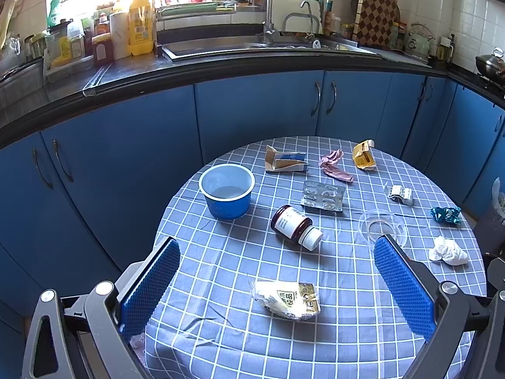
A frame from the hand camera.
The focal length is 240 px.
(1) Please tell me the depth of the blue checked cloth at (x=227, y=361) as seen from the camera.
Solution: In this image, the depth of the blue checked cloth at (x=227, y=361) is roughly 19.8 cm.
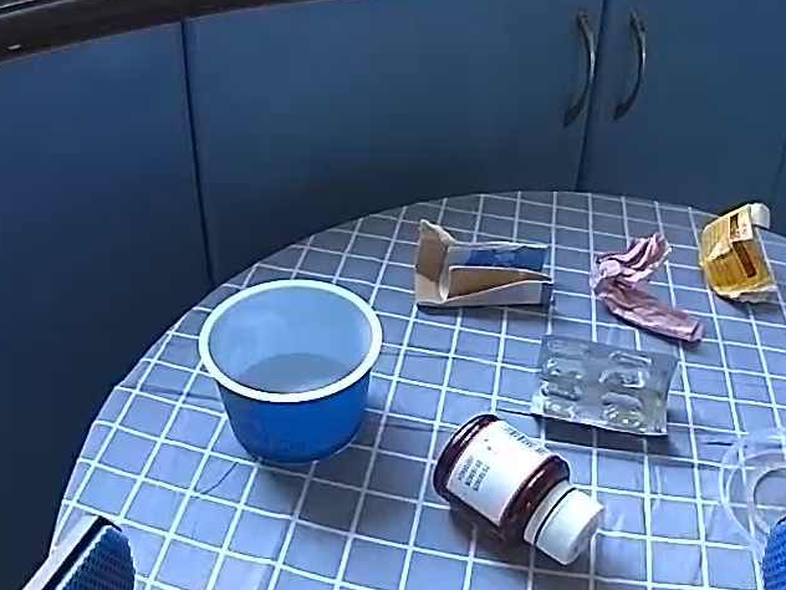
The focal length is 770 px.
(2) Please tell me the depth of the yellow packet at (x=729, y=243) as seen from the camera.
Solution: In this image, the depth of the yellow packet at (x=729, y=243) is roughly 49.1 cm.
